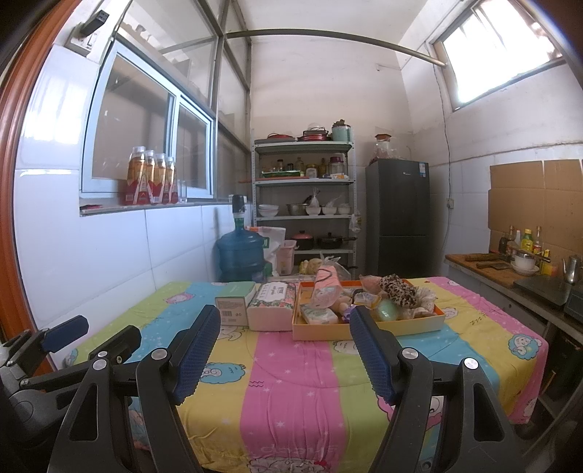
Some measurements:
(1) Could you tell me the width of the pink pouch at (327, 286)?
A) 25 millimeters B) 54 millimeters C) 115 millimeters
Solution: B
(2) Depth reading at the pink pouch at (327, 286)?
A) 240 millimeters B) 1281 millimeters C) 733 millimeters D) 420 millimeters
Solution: D
